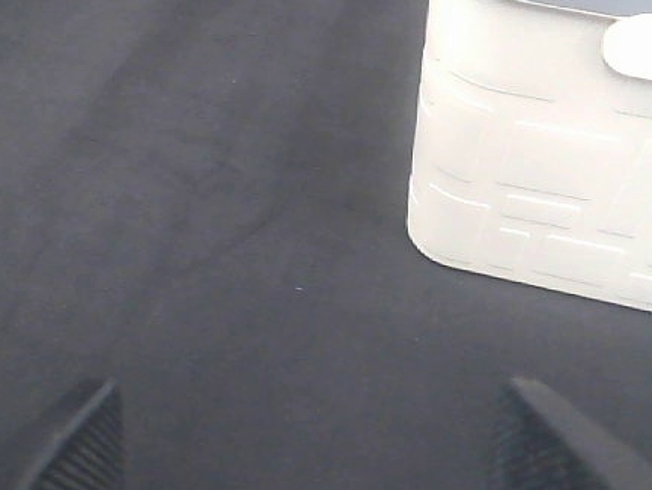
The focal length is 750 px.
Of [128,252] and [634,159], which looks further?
[128,252]

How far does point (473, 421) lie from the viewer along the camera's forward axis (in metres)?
0.39

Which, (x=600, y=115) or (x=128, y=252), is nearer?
(x=600, y=115)

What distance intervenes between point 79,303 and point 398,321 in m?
0.18

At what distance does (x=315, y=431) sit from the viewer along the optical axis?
0.38 metres

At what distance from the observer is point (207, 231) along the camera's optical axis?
45.4 centimetres

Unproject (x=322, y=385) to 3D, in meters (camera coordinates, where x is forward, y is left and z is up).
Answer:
(0.396, 0.002, -0.073)

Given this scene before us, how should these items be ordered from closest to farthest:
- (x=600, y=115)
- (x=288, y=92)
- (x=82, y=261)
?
(x=600, y=115) → (x=82, y=261) → (x=288, y=92)

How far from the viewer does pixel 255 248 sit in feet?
1.47

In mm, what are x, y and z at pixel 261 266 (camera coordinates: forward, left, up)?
(441, 38, -12)

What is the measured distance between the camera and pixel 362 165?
0.50 meters

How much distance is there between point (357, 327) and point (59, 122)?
0.815 feet

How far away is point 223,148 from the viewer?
49.9 cm

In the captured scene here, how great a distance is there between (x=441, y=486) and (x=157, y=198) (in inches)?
9.40

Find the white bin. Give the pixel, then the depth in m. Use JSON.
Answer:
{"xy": [609, 187], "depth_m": 0.368}

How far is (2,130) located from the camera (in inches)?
19.43

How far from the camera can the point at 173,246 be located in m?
0.44

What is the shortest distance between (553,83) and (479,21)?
0.04m
